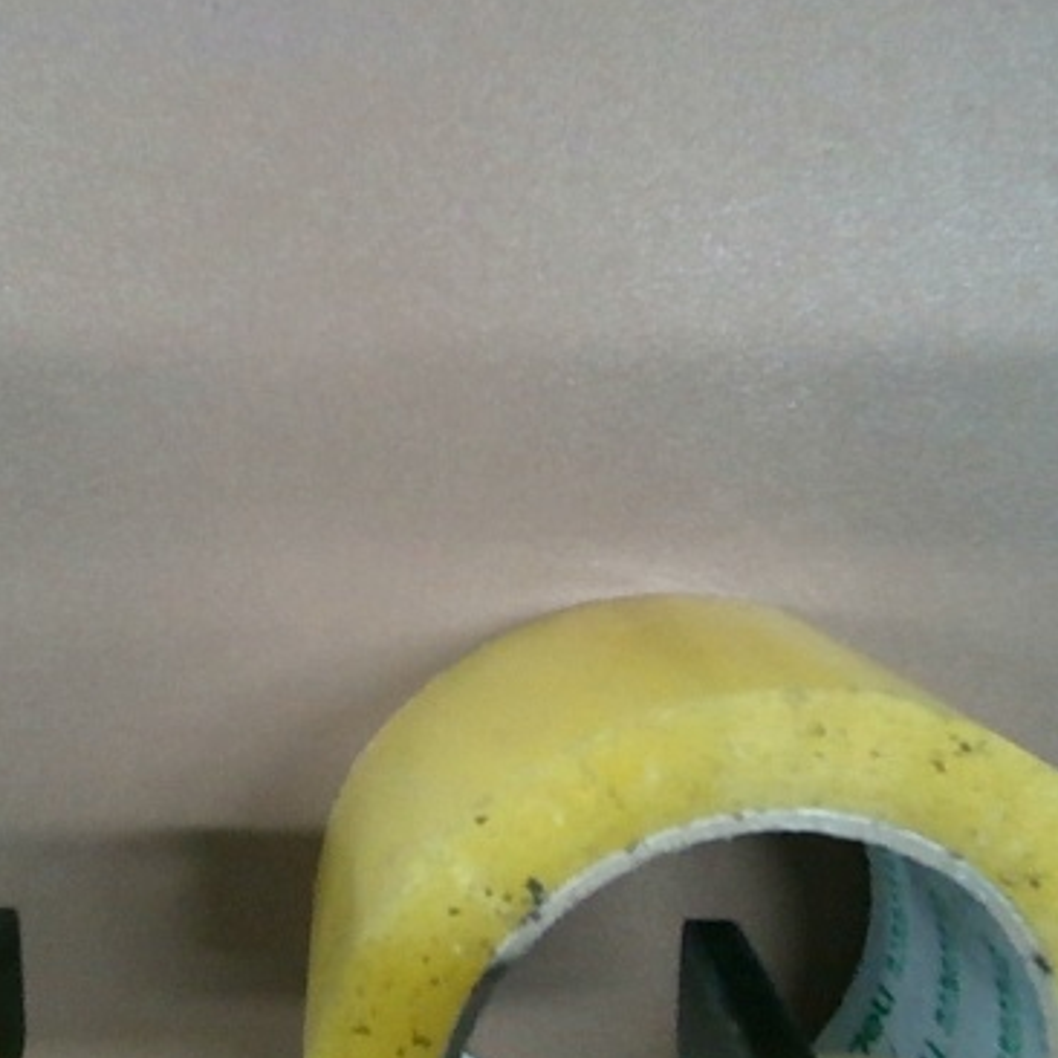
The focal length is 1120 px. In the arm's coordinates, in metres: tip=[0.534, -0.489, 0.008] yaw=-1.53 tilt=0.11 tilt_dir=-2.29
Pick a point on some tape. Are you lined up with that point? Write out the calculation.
Tape: pixel (643, 735)
Spot straight below the gripper: (352, 979)
Offset right in the picture ≈ 0.033 m
Offset up in the picture ≈ 0.047 m
Picture right, in the arm's axes = (cos(yaw), sin(yaw)) = (cos(-1.53), sin(-1.53)) = (0.041, -0.999)
Picture up, in the arm's axes = (-sin(yaw), cos(yaw)) = (0.999, 0.041)
Move = offset right * picture right + offset up * picture up = 0.033 * (0.041, -0.999) + 0.047 * (0.999, 0.041) = (0.048, -0.031) m
New position = tip + move = (0.534, -0.489) + (0.048, -0.031) = (0.582, -0.520) m
Length of the move = sqrt(0.048^2 + (-0.031)^2) = 0.057 m
Lined up (within 0.02 m)? 0.057 >= 0.02, so no
